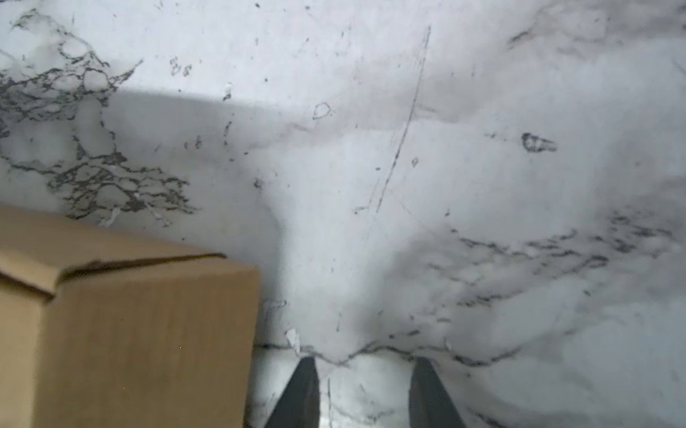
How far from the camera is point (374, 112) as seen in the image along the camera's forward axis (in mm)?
115

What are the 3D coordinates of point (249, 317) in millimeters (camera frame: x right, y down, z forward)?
(-27, 27, 119)

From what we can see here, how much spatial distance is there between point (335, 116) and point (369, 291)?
51 millimetres

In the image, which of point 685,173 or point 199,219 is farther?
point 199,219

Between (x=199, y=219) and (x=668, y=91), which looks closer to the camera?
(x=668, y=91)

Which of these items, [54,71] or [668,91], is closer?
[668,91]

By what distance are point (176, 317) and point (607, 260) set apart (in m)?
0.108

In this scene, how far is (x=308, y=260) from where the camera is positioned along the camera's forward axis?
124mm

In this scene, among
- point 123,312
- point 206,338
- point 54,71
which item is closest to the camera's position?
point 123,312

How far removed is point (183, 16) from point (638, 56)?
0.146 metres

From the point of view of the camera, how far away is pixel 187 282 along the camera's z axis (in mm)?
98

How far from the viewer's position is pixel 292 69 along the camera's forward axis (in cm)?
12.3

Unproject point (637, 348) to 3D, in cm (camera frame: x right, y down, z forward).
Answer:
(7.3, 3.1, 9.5)

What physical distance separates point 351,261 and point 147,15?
11.7cm

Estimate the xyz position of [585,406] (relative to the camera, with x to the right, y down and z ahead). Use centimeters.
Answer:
(6.2, 4.5, 9.9)

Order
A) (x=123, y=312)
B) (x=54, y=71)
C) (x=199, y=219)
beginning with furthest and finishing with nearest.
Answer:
(x=54, y=71)
(x=199, y=219)
(x=123, y=312)

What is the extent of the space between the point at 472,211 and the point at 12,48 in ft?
0.655

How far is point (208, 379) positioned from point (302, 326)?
0.029 meters

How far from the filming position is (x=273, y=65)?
126 mm

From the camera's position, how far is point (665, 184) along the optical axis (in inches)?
3.56

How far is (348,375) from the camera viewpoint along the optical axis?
0.120 m

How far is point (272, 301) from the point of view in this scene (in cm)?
12.8

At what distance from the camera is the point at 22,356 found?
0.077 metres
